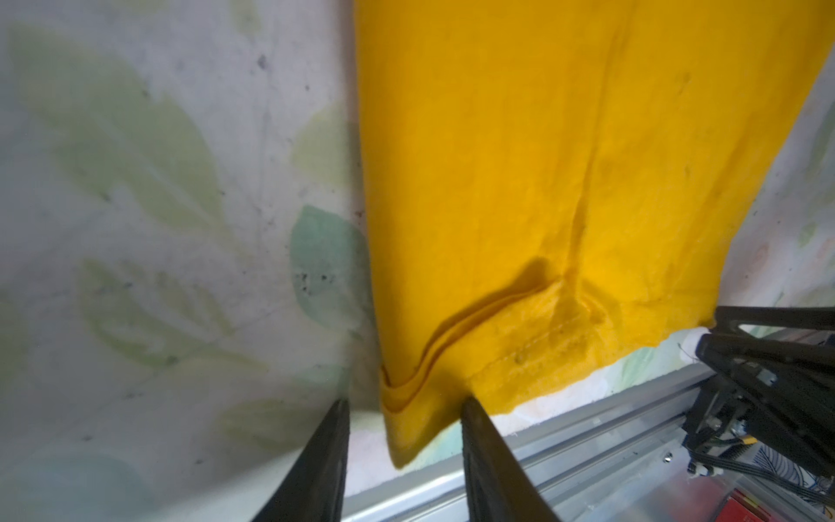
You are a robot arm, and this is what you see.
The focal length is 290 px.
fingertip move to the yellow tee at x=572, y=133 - right 5.1 cm, up 7.8 cm and forward 3.1 cm
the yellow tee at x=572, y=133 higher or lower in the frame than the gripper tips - higher
